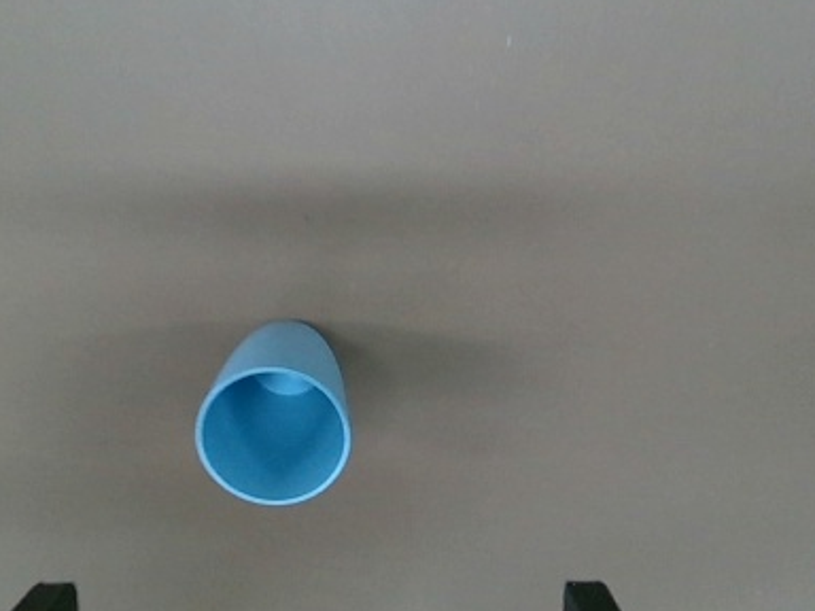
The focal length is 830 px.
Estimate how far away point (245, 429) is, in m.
0.48
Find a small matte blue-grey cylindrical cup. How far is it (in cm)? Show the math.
Position in the image: (272, 427)
Edges: (273, 323), (273, 503)
Apparent span = 503 - 323 = 180 px
Physical span ≈ 10.2 cm
Depth = focal length * physical span / apparent span = 830 * 10.2 / 180 = 47.0 cm
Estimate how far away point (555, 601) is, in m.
0.58
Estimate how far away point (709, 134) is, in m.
0.47
